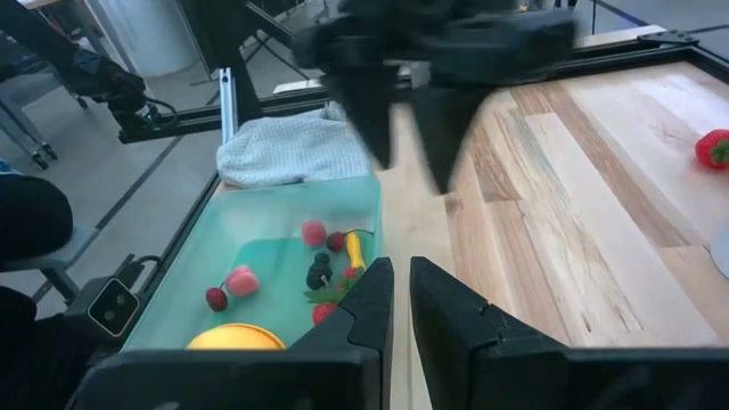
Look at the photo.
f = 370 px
Is pixel 136,158 in excess of 200 inches from the lens? (yes/no) No.
How far is pixel 371,308 from me, looking through this camera? Use inches. Leave out the unit. 2.8
Is pixel 319,38 nearer the camera than pixel 107,286, or is it the reverse? pixel 319,38
How far does pixel 432,87 lie from the point of view of this shot? Use inches. Leave out the unit. 7.1
Estimate how far from the lens pixel 452,358 is. Use inches. Leave out the unit. 2.9
Pixel 371,308 is how far from pixel 107,286? Use inches. Leave out the unit. 14.6
